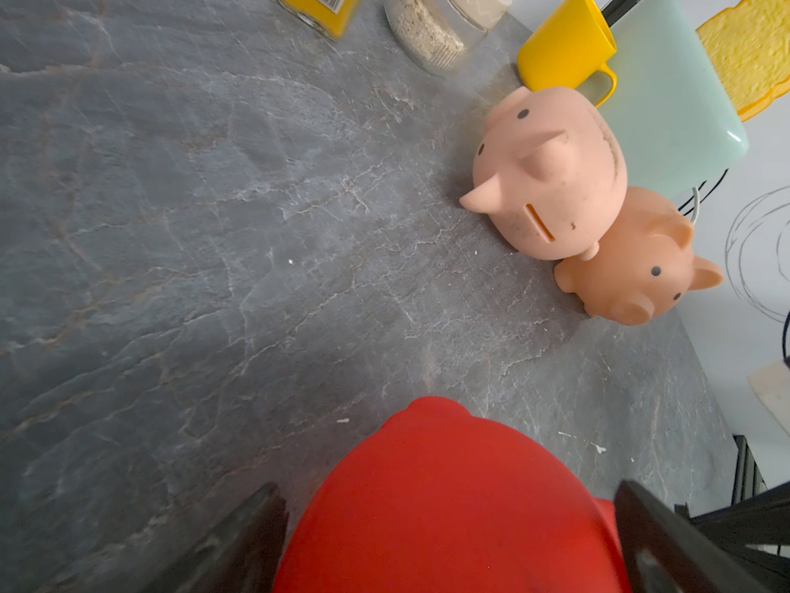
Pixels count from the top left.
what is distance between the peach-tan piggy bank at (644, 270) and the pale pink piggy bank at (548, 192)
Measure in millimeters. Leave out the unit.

108

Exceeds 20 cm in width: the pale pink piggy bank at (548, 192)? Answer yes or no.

no

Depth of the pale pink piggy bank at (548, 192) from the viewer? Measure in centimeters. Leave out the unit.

22.3

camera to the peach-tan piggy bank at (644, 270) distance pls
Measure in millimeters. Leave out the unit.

268

